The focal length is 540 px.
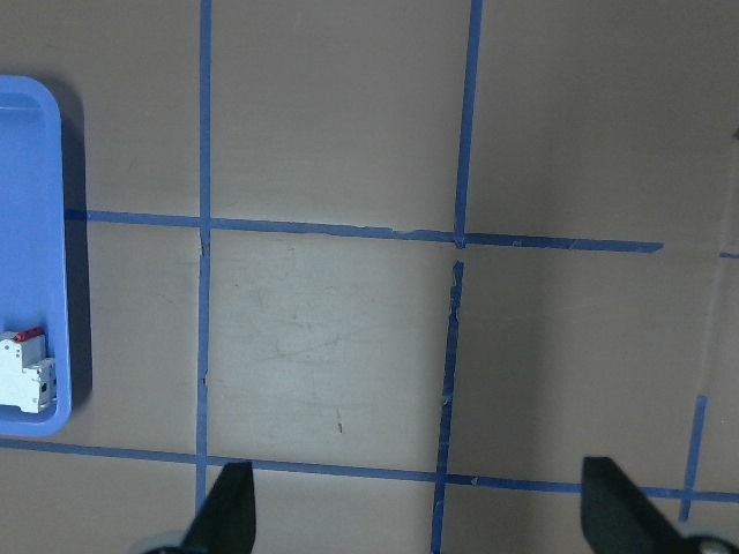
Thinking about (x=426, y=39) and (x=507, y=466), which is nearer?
(x=426, y=39)

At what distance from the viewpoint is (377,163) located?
493 mm

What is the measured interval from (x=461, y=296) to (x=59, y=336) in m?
0.38

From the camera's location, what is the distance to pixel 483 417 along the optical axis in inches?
20.55

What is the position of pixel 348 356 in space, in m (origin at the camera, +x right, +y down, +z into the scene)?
(-0.024, 0.075, 0.520)

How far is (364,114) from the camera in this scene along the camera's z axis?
1.599 ft

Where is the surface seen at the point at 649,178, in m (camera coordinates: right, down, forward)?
(0.250, -0.091, 0.483)

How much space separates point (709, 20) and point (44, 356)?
686mm

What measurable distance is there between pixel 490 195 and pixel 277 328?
23.7cm

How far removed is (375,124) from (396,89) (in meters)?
0.04

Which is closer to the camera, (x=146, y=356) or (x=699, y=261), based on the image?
(x=699, y=261)

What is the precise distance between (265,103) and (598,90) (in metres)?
0.30

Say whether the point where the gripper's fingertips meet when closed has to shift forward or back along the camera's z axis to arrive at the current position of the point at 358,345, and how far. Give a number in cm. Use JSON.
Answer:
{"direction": "forward", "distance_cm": 35.8}

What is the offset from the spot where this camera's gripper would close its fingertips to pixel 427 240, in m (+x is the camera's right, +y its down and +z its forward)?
(0.039, -0.094, 0.341)

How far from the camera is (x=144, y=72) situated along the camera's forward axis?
49.2cm

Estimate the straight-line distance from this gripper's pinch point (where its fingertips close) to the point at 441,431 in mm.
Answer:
381

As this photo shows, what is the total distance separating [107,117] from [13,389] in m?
0.27

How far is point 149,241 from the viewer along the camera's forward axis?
51.3 cm

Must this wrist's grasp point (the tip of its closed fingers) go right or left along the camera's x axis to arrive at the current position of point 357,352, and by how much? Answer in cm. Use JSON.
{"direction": "left", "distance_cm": 2.7}

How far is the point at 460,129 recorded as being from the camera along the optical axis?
0.48 m

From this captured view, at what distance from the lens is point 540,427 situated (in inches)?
20.50

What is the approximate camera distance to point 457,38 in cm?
47.4

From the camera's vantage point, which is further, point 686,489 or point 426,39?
point 686,489

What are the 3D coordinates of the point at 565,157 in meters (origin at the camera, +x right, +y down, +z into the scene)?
(0.174, -0.110, 0.484)

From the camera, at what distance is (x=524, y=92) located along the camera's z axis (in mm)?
478
